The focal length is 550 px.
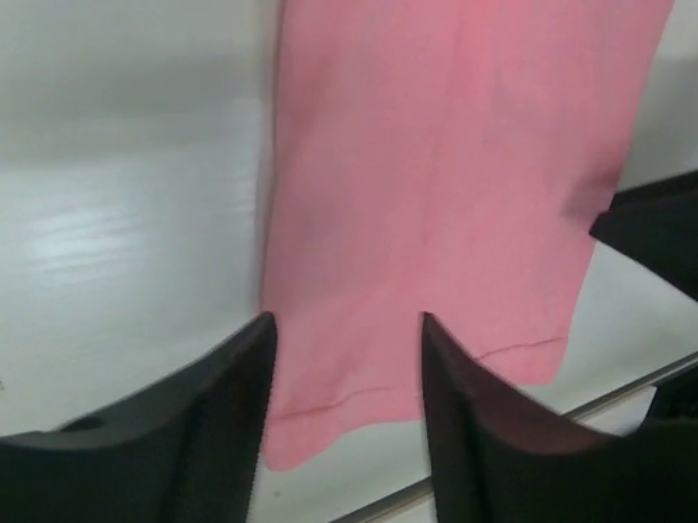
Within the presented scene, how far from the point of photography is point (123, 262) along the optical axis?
0.20m

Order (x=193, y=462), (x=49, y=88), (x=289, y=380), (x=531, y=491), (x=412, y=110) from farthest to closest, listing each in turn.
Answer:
(x=289, y=380), (x=412, y=110), (x=49, y=88), (x=193, y=462), (x=531, y=491)

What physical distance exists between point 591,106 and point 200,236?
0.673 ft

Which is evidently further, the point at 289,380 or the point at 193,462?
the point at 289,380

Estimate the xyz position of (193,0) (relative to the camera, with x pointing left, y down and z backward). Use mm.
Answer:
(49, -82, -172)

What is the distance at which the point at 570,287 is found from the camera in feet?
1.13

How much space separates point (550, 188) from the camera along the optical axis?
291 millimetres

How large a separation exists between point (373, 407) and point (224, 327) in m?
0.11

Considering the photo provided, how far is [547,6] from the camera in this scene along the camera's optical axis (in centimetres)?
23.4

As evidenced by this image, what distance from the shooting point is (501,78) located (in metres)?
0.24

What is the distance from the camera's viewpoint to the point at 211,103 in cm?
18.9

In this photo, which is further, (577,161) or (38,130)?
(577,161)

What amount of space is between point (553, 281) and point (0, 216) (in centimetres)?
28.3

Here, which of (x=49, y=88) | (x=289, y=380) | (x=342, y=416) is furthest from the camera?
(x=342, y=416)

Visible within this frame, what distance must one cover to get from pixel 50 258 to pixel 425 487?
0.903 ft

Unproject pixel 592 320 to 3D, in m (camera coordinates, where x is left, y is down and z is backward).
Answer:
(-0.170, 0.041, -0.375)

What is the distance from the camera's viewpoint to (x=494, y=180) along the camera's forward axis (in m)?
0.27

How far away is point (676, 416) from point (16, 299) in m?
0.53

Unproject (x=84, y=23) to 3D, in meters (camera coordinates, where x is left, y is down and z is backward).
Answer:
(0.077, -0.070, -0.161)

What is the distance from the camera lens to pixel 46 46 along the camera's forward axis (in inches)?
6.29

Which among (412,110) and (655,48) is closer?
(412,110)

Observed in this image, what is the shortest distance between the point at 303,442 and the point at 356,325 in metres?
0.07

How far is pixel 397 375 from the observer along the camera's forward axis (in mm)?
301
